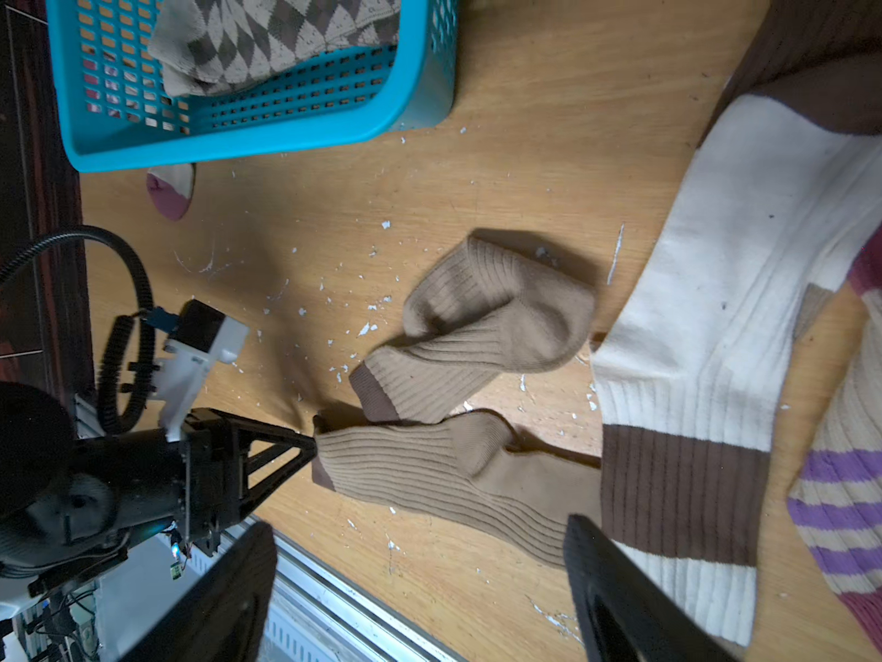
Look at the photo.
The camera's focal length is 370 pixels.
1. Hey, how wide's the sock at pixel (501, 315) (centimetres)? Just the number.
8.4
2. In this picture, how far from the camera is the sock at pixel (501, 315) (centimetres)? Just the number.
23.1
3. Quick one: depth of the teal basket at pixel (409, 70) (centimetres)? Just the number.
15.3
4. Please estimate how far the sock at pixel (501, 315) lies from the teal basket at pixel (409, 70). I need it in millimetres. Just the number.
134
